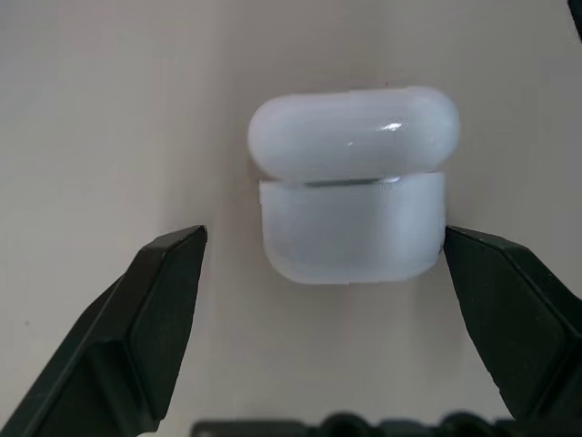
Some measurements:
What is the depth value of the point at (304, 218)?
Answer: It's about 89 mm away.
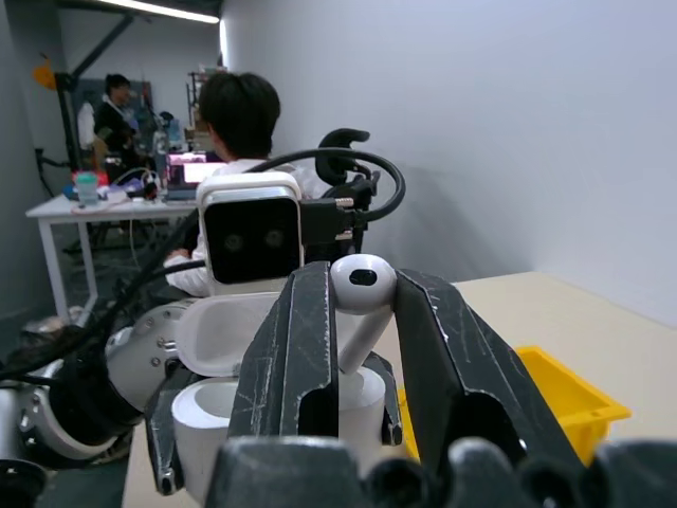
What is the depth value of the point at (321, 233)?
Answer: It's about 190 mm away.
